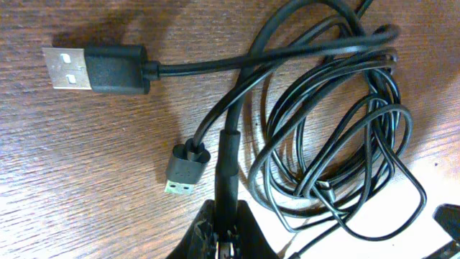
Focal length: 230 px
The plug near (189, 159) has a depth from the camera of 99 mm.
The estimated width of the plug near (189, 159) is 15 mm.
